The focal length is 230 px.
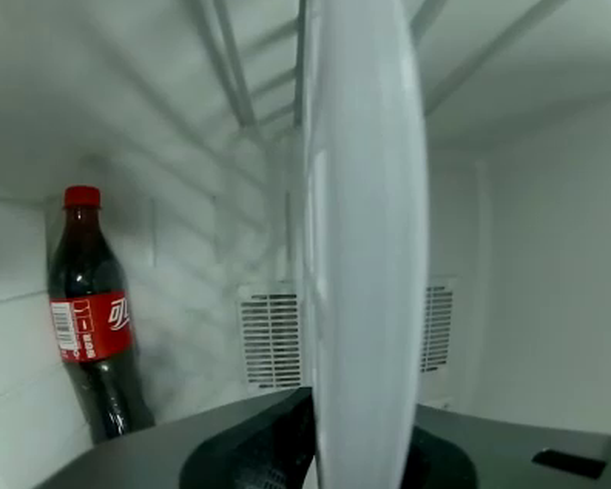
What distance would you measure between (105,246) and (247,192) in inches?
4.80

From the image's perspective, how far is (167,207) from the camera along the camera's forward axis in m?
0.180

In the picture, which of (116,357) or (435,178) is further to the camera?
(435,178)

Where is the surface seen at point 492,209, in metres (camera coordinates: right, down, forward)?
(0.170, -0.038, 0.179)

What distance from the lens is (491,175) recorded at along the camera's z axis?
0.578 feet

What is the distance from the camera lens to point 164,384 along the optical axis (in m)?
0.174

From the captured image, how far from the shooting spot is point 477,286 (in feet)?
0.621

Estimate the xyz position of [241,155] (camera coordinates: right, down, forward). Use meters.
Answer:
(-0.052, -0.073, 0.184)

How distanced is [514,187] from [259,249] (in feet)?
0.708

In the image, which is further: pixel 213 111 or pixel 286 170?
pixel 286 170

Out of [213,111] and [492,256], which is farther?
[492,256]

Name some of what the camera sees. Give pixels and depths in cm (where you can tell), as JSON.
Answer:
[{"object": "shelf", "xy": [360, 229]}, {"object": "vent grille", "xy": [276, 340], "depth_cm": 18.2}, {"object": "cola bottle", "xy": [91, 312]}]

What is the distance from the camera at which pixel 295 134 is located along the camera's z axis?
18.4 centimetres

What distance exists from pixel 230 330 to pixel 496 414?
26.3 cm

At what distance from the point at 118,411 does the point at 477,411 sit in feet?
1.111

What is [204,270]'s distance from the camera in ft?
0.595

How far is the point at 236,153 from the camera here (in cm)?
18.4

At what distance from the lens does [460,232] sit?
19.2 centimetres
